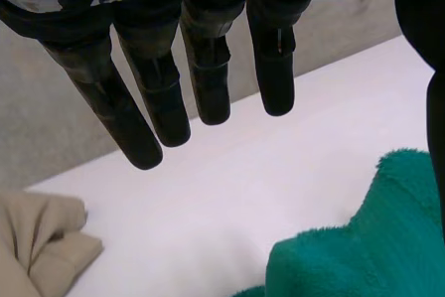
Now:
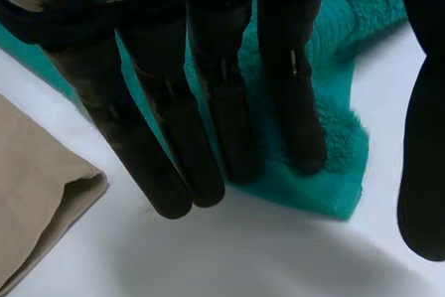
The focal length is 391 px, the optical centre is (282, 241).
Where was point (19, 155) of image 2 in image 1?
out of view
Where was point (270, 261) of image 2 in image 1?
out of view
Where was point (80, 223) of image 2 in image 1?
out of view
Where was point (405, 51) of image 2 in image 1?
out of view
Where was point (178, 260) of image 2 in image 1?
out of view
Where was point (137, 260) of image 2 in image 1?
out of view
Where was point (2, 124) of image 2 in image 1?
out of view
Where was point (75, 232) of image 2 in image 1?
out of view
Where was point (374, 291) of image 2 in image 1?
out of view
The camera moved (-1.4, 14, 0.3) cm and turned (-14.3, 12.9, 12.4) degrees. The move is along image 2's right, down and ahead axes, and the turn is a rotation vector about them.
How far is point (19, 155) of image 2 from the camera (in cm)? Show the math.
Same point in image 1: out of view, so can't triangulate
Depth by eye ≈ 21.0 cm
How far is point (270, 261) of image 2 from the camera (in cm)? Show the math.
Same point in image 1: out of view, so can't triangulate
Depth by eye ≈ 15.6 cm
